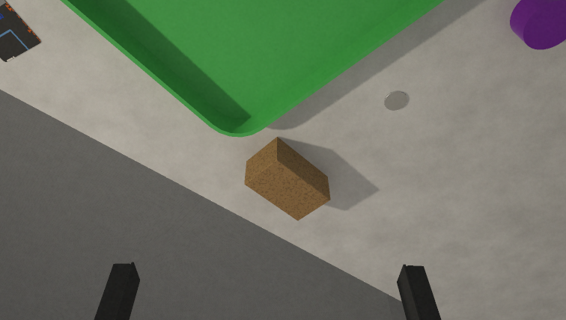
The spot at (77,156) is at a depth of 143.3 cm.
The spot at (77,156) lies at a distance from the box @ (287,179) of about 119.9 cm.
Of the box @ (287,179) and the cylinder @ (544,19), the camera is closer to the cylinder.
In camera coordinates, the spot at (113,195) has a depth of 156.0 cm.
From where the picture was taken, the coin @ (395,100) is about 46.6 cm away.
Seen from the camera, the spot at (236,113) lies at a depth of 47.4 cm.
